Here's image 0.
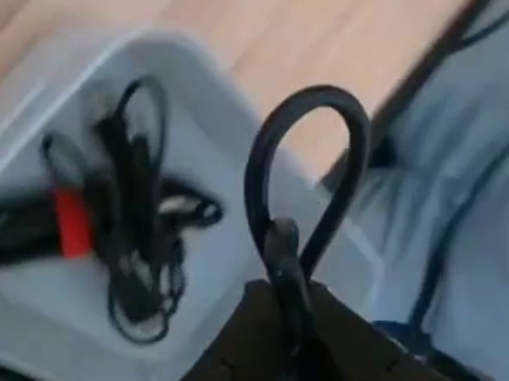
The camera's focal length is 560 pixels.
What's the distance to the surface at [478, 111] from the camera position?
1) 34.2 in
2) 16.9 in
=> 1) 34.2 in
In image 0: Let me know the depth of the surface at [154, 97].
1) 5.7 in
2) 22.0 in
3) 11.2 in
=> 3) 11.2 in
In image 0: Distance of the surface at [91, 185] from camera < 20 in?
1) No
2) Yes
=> 2) Yes
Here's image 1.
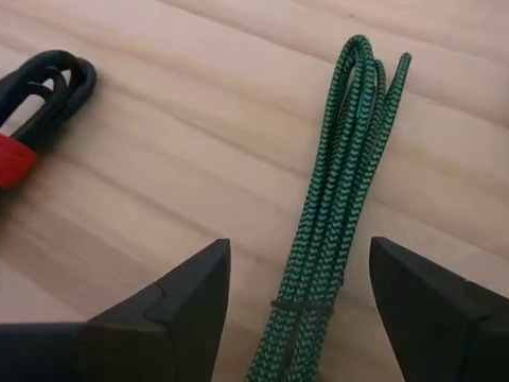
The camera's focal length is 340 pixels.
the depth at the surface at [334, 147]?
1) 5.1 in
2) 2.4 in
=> 1) 5.1 in
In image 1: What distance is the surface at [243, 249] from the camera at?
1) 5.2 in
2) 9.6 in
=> 1) 5.2 in
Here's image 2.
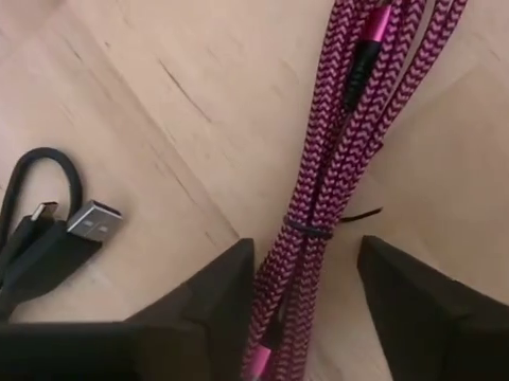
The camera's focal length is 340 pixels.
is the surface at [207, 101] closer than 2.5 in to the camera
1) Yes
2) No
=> 2) No
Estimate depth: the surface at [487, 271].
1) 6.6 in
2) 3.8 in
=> 2) 3.8 in
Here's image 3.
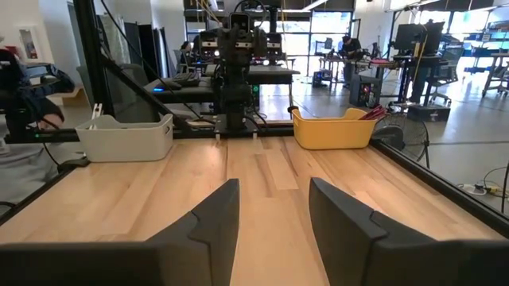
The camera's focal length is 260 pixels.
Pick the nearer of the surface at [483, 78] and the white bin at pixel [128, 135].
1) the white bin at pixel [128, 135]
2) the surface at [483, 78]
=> 1) the white bin at pixel [128, 135]
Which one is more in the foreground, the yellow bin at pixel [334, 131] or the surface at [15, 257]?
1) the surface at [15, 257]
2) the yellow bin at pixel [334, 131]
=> 1) the surface at [15, 257]
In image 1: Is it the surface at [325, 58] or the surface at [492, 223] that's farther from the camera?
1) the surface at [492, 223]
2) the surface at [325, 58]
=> 2) the surface at [325, 58]
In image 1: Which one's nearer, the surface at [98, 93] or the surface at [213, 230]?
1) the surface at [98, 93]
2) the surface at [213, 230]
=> 2) the surface at [213, 230]
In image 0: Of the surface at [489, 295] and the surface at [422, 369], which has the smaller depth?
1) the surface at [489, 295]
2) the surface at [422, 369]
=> 2) the surface at [422, 369]
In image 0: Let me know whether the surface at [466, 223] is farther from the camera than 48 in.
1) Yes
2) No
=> 2) No
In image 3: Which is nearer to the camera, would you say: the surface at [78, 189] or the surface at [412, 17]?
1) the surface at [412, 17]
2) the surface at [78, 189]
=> 2) the surface at [78, 189]
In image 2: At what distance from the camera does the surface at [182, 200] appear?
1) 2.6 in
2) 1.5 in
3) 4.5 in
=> 3) 4.5 in
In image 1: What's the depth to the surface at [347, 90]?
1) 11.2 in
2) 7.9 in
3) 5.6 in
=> 3) 5.6 in
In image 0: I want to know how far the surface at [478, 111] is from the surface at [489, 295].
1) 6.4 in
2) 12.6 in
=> 2) 12.6 in
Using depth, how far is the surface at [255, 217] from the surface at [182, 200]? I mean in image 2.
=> 1.0 in.
